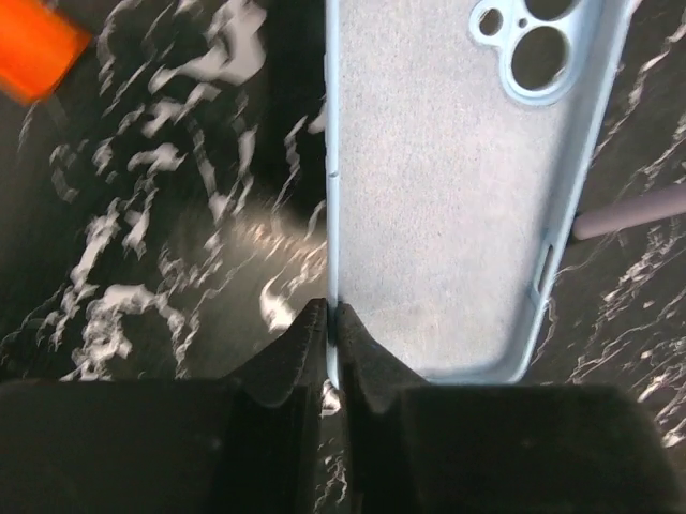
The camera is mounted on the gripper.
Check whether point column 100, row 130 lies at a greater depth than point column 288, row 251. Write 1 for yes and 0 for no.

0

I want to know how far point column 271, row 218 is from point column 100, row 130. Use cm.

8.9

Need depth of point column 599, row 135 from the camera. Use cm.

24.1

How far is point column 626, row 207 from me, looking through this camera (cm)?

20.6

